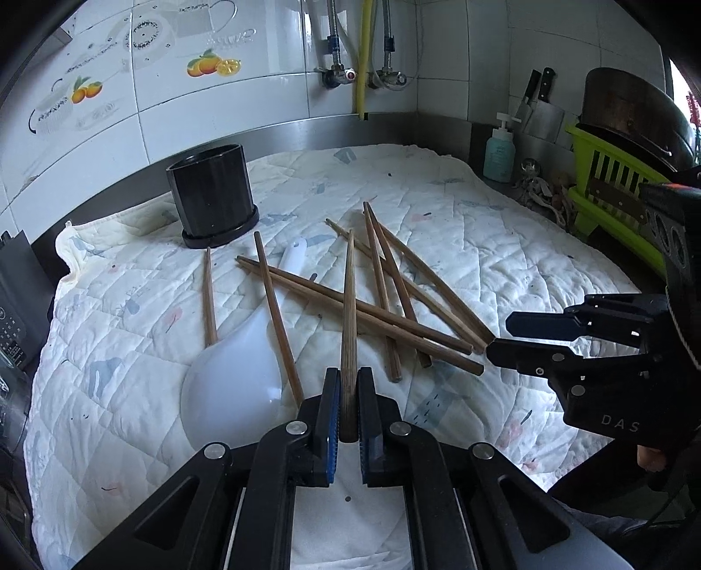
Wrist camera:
The distance between the lens and the white spoon at (231, 381) is 158 mm.
The white spoon at (231, 381) and the surface at (323, 462) sit about 116 mm from each other.
The segment joining the surface at (213, 281) and the black holder at (212, 197) has a length of 105 mm.
By my estimate, the black holder at (212, 197) is 262 mm from the camera.
Going straight from the surface at (513, 102) to the surface at (311, 511) covers 929 mm.
By my estimate, the surface at (185, 357) is 176 mm from the camera.
The z-distance from the camera to the surface at (311, 511) is 105 mm.
The Euclidean distance from the surface at (250, 114) to the surface at (162, 253) measures 304 mm.
